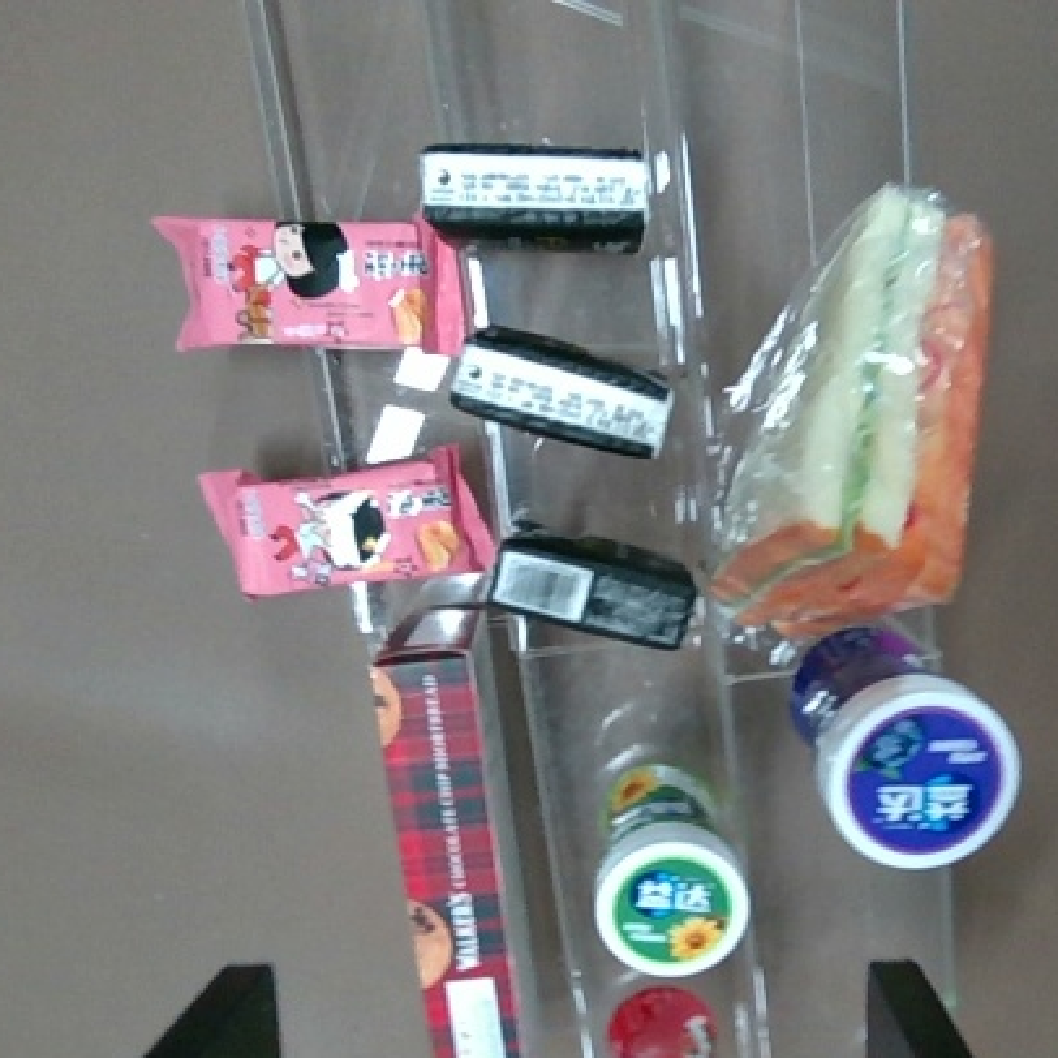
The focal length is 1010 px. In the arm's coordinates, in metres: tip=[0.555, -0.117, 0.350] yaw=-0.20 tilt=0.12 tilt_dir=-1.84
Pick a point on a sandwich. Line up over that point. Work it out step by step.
Sandwich: at (869, 431)
Spot straight below the gripper: (624, 626)
Error right in the image ≈ 0.067 m
Error up in the image ≈ 0.073 m
Image right, in the arm's axes = (cos(yaw), sin(yaw)) = (cos(-0.20), sin(-0.20)) = (0.980, -0.199)
Image up, in the arm's axes = (-sin(yaw), cos(yaw)) = (0.199, 0.980)
Move = error right * image right + error up * image up = 0.067 * (0.980, -0.199) + 0.073 * (0.199, 0.980) = (0.080, 0.058) m
Goal = tip + move = (0.555, -0.117) + (0.080, 0.058) = (0.635, -0.059) m
Distance to move = sqrt(0.080^2 + 0.058^2) = 0.099 m
Lined up already (within 0.02 m)? 0.099 >= 0.02, so no
